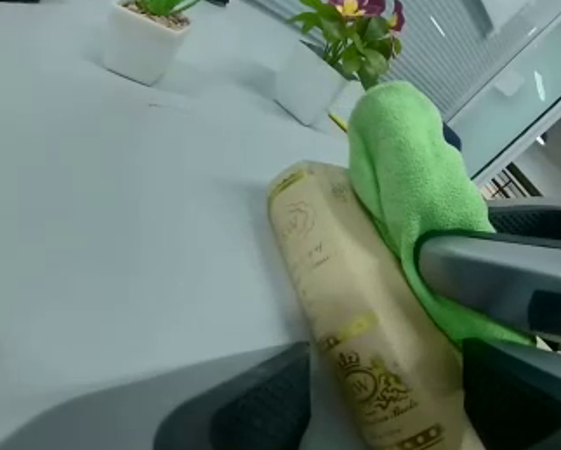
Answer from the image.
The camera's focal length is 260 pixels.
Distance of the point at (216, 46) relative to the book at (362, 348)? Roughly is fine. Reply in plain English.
Between the book at (362, 348) and the point at (216, 46), the distance is 35 centimetres.

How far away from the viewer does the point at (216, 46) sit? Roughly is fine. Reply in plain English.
The distance between the lens and the point at (216, 46) is 29 centimetres.

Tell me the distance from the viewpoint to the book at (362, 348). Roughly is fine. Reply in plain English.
The distance between the lens and the book at (362, 348) is 9 centimetres.

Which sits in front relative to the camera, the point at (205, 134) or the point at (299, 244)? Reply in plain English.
From the camera's viewpoint, the closer of the point at (205, 134) and the point at (299, 244) is the point at (299, 244).

